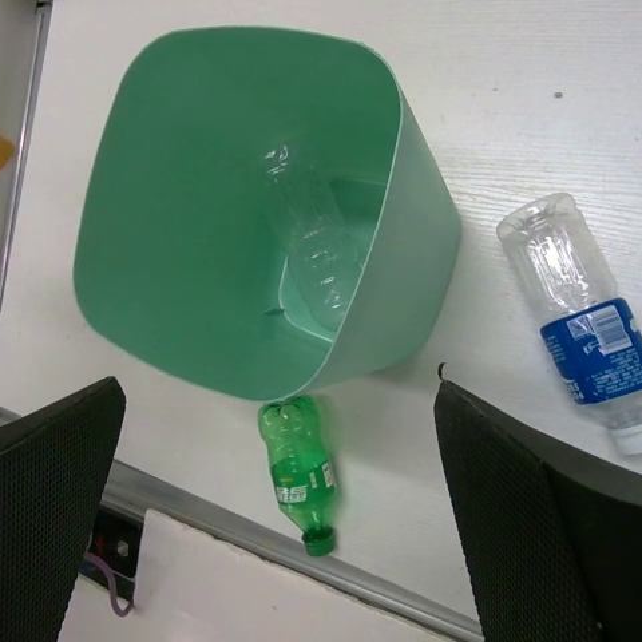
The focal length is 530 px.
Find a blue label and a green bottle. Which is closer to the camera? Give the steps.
Blue label: pixel (598, 348), depth ≈ 38.8 cm
Green bottle: pixel (289, 424), depth ≈ 50.4 cm
Compare the depths: 38.8 < 50.4
Closer: blue label
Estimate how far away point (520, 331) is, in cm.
46.8
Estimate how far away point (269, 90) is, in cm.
36.8
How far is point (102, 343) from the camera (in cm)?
69.7
